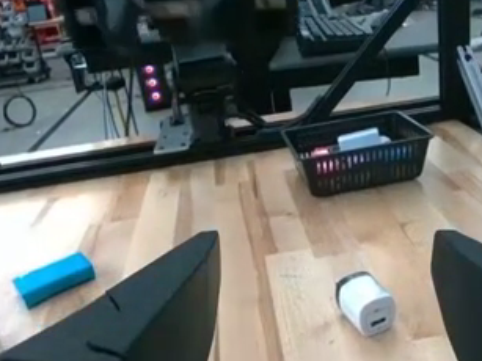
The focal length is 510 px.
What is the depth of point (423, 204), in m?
0.521
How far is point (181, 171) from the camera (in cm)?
69.4
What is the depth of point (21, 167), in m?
0.748
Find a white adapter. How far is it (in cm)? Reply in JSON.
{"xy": [365, 302], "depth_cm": 34.5}
